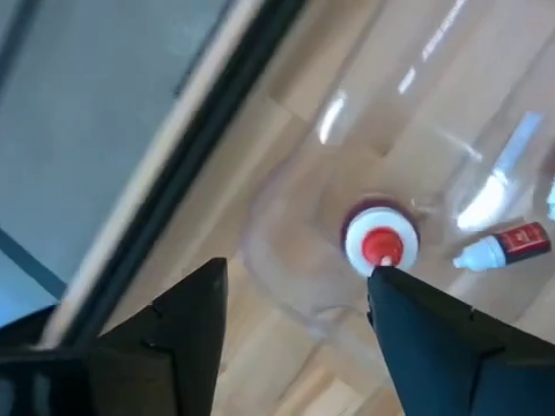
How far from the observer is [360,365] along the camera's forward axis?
0.850 ft

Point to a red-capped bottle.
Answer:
(380, 240)

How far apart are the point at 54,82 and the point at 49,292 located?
0.710m

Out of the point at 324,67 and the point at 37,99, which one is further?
the point at 37,99

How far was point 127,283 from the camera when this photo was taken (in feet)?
0.936

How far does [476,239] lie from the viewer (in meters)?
0.240

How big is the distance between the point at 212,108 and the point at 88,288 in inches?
6.45

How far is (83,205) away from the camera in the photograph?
3.978 feet

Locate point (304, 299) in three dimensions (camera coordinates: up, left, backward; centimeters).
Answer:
(-6.5, -1.9, -26.4)

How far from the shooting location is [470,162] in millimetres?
239

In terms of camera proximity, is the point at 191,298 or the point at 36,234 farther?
the point at 36,234

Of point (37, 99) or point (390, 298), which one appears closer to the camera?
point (390, 298)

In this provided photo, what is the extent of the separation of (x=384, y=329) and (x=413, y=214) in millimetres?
164

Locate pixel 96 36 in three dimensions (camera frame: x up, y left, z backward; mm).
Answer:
(532, 561, -1141)

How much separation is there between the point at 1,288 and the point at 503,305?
1.583m

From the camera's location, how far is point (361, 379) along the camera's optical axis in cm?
25.9

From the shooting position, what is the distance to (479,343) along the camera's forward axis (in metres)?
0.064

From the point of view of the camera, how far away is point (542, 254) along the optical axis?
0.770ft
